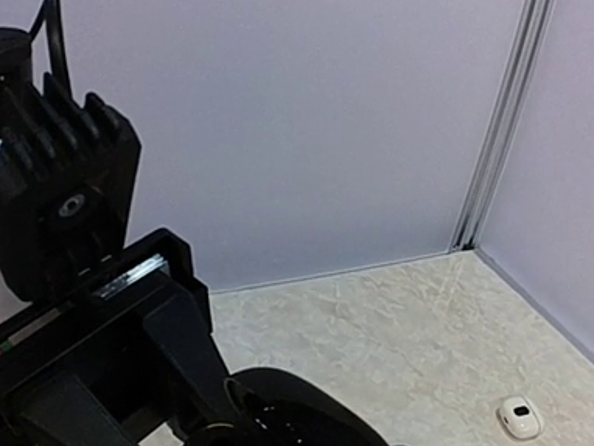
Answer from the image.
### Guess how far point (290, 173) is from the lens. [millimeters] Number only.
685

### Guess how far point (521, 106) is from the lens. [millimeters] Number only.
754

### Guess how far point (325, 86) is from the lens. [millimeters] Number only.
637

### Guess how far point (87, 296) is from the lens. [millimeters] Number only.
162

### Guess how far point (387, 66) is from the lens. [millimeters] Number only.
658

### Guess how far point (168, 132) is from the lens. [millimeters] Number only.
586

